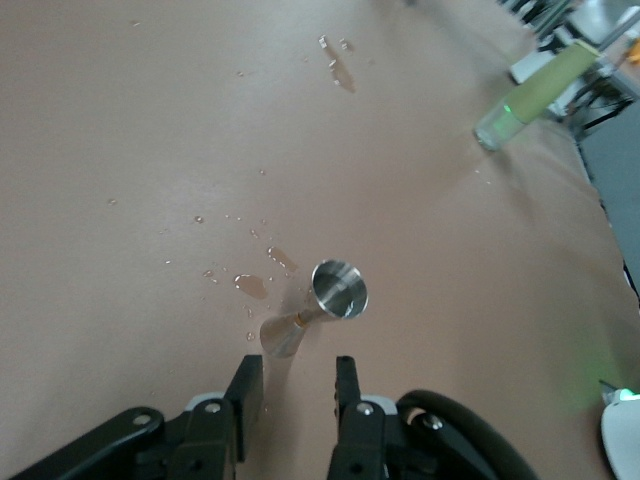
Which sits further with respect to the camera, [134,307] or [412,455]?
[134,307]

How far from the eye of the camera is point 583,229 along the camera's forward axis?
84.8 centimetres

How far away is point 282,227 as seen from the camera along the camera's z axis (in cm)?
44.5

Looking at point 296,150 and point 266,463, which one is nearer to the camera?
point 266,463

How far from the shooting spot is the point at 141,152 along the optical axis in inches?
15.88

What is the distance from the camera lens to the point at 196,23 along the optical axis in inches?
21.91

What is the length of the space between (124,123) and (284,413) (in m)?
0.338

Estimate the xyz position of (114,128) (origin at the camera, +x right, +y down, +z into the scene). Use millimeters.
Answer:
(-218, -121, 402)

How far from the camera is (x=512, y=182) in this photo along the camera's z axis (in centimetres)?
79.6

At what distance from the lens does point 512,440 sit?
0.451 meters

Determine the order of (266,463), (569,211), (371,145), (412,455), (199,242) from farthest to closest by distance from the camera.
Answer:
(569,211) → (371,145) → (199,242) → (266,463) → (412,455)

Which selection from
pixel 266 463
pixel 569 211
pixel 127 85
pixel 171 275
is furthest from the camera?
pixel 569 211

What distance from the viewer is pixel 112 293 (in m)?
0.321

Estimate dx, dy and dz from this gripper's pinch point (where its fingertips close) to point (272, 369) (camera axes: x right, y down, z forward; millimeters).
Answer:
(-36, 53, 191)

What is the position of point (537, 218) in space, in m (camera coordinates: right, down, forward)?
(0.428, -0.052, 0.769)

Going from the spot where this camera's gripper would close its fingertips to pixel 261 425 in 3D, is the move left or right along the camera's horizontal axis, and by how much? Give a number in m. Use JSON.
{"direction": "left", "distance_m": 0.042}

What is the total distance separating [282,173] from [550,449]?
47.6 centimetres

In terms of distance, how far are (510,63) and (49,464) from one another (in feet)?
4.806

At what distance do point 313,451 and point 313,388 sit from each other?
0.053 metres

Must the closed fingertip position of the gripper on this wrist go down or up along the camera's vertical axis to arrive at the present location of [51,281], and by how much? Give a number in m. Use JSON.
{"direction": "up", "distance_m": 0.033}

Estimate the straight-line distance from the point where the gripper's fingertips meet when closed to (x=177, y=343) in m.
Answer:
0.199

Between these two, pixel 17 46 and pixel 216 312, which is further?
pixel 17 46

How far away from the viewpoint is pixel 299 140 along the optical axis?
53.6 cm

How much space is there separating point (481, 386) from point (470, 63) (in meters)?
0.900

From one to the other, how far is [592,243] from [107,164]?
3.024 ft

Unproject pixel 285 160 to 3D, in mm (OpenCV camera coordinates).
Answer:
(-49, -109, 503)

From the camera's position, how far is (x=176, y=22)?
0.535 meters
